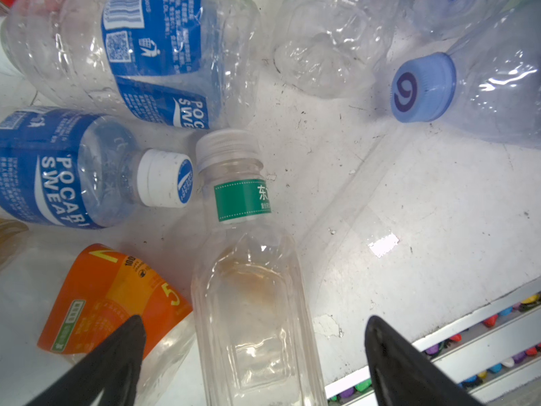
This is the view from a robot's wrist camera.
Would a small rightward shift of the gripper, as seen by the wrist camera, take it toward or away from the blue-labelled bottle at pixel x=43, y=165? Answer: away from
If this picture were projected onto a screen, which side would the blue-labelled bottle at pixel x=43, y=165 be on for the audience in front: right or left? Answer: left
